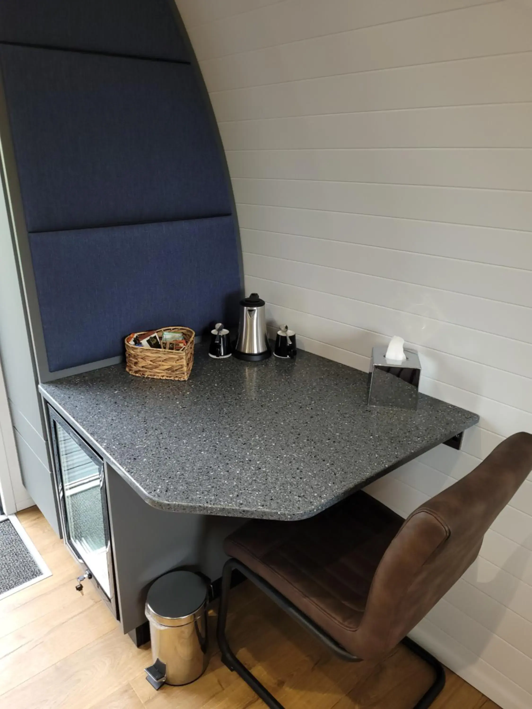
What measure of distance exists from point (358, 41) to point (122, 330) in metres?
1.07

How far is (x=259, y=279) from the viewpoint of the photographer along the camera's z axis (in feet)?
6.35

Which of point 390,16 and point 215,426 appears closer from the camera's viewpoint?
point 390,16

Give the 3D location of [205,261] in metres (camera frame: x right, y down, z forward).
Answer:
(-0.22, -0.34, 1.83)

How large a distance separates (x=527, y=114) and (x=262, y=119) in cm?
79

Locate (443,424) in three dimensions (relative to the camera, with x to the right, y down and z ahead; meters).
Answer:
(0.48, 0.19, 1.38)

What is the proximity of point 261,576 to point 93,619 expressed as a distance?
0.75 metres

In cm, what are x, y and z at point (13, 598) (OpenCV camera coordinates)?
(-87, 85, 176)

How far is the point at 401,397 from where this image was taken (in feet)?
4.77

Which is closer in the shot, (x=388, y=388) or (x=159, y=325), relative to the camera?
(x=388, y=388)

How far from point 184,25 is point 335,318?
1.02 meters

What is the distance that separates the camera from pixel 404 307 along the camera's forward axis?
1.50 metres

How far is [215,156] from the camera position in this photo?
70.2 inches

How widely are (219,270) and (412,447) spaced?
977 millimetres

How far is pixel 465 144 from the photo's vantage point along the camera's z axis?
3.91ft

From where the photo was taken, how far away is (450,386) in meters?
1.45

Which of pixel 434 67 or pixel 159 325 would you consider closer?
pixel 434 67

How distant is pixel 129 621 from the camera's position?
4.99ft

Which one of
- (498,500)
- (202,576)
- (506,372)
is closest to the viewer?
(498,500)

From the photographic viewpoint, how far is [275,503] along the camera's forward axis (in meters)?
1.08

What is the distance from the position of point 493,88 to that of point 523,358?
0.62 metres

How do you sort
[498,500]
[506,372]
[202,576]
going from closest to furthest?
[498,500]
[506,372]
[202,576]

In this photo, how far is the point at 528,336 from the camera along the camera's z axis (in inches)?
48.6
